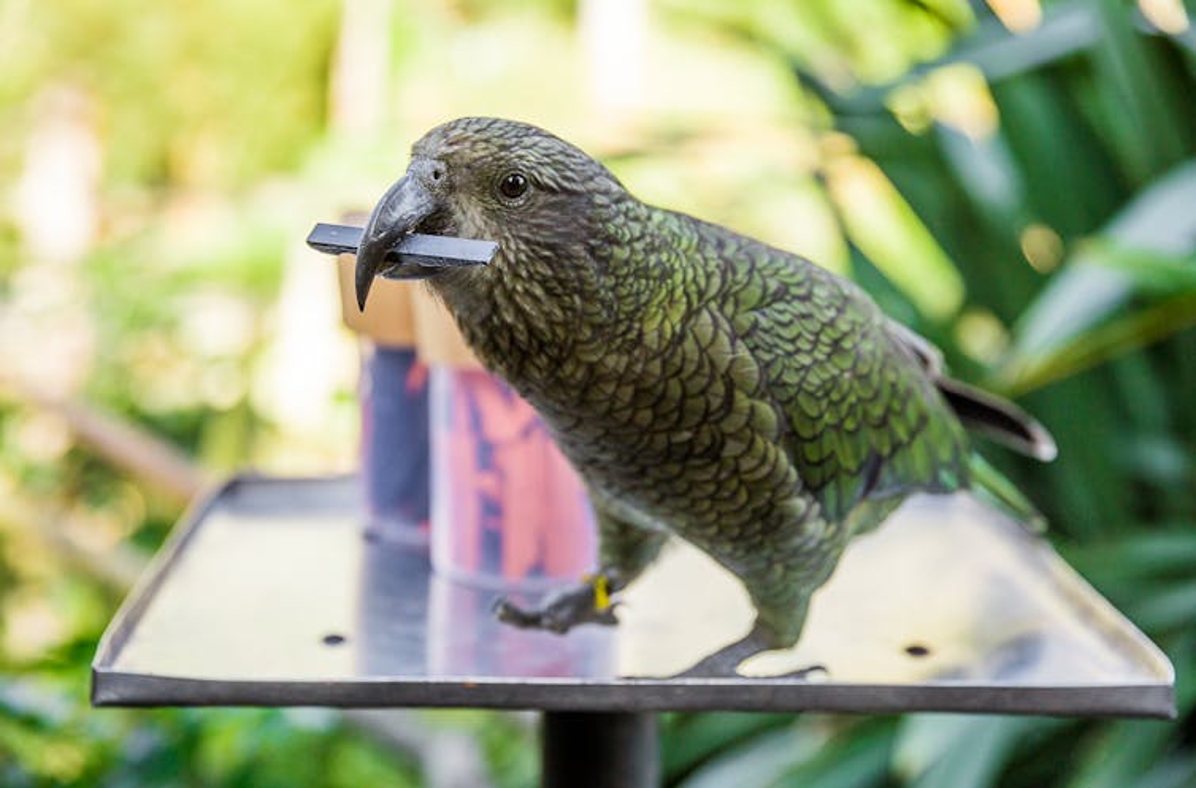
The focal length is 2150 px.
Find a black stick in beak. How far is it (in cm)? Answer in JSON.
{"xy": [398, 241], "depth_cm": 73.7}
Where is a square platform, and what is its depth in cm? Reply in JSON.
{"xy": [441, 636], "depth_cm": 88.9}
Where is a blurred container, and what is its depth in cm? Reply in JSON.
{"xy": [497, 478], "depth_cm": 95.9}
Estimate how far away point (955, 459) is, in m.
0.889
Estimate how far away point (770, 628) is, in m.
0.864
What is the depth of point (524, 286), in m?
0.763
